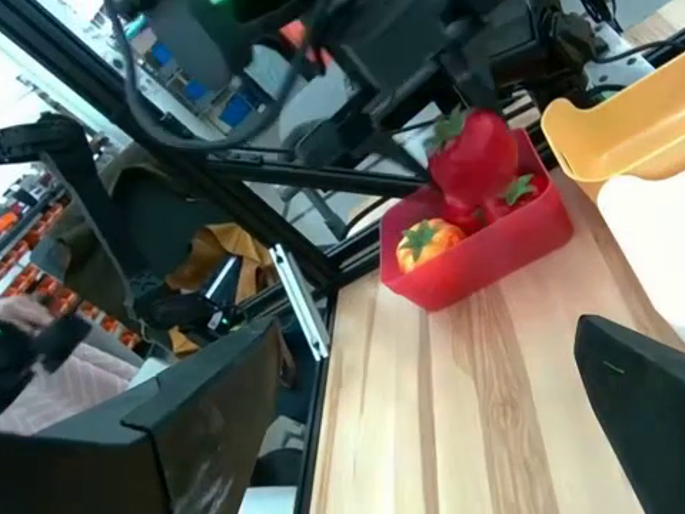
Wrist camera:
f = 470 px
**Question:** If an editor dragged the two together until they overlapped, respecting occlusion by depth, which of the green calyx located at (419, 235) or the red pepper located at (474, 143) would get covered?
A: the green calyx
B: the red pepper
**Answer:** A

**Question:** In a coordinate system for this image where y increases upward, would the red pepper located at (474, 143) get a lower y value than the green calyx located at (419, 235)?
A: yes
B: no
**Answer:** B

